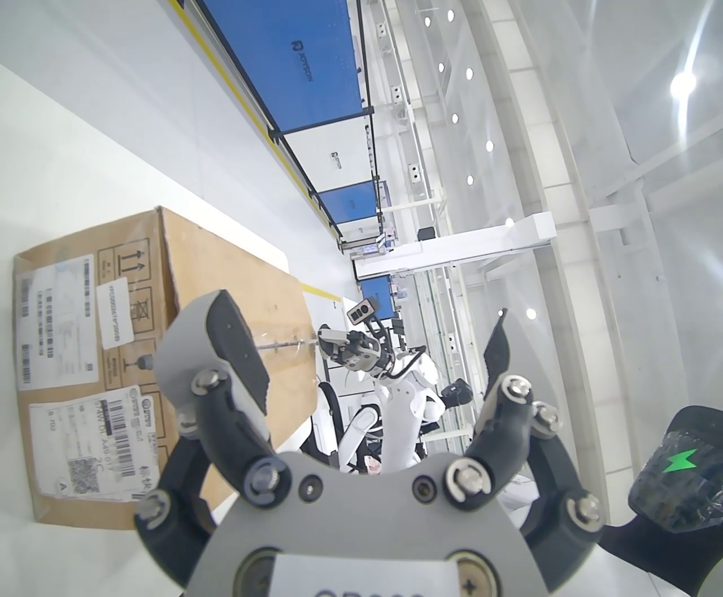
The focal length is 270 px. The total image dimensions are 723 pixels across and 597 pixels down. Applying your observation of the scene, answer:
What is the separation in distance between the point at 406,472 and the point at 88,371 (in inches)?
10.19

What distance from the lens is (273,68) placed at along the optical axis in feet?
7.404

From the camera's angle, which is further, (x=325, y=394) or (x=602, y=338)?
(x=602, y=338)

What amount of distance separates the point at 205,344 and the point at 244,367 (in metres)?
0.016

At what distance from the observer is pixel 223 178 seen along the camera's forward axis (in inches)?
74.20

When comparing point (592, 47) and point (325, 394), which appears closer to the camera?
point (325, 394)

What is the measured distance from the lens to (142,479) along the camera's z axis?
179mm

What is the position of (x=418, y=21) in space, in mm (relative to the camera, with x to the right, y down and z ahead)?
(1084, -6109, 5569)

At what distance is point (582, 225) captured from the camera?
451.1 centimetres

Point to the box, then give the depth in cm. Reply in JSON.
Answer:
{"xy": [85, 362], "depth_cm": 19.4}

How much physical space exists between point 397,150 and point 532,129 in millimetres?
2562

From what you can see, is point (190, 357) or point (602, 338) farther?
point (602, 338)

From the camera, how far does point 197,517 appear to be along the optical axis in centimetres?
6.7

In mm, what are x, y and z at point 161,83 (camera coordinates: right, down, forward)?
(-1133, -1176, 1370)

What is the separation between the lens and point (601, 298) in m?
4.392

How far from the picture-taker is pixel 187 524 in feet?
0.206

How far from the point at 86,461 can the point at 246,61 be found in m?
2.999

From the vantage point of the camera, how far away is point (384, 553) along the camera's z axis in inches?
1.92
